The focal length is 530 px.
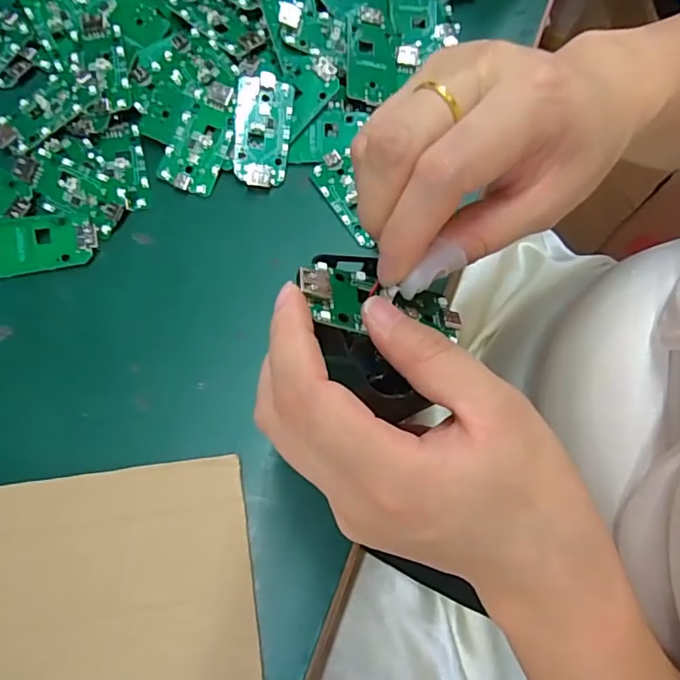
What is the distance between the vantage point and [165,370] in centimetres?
27.2

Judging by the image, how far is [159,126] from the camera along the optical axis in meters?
0.315

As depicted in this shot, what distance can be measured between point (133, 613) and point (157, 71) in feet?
0.977

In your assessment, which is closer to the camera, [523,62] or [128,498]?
[523,62]

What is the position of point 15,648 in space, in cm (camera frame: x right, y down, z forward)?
(-13.7, 13.0, 21.7)

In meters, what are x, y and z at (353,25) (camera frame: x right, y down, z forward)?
(0.008, -0.190, 0.336)

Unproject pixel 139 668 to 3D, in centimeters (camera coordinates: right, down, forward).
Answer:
(-8.5, 14.0, 21.6)

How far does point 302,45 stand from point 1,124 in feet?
0.584

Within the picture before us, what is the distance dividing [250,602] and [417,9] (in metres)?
0.372

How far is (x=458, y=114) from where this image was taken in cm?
16.4

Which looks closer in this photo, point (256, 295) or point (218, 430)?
point (218, 430)

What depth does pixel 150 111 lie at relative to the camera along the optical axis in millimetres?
318

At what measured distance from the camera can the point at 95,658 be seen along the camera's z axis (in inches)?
8.51

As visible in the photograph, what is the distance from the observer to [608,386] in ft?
0.937

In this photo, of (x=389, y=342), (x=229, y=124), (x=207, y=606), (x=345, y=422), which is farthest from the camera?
(x=229, y=124)

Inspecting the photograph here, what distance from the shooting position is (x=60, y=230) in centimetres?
29.0

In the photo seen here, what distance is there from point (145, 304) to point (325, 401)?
0.562ft

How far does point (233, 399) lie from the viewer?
0.266m

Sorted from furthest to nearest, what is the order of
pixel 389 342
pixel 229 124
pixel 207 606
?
pixel 229 124 → pixel 207 606 → pixel 389 342

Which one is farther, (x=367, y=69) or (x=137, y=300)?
(x=367, y=69)

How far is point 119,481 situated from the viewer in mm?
240

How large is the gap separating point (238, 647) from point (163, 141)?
0.887 ft

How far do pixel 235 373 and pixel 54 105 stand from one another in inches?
7.41
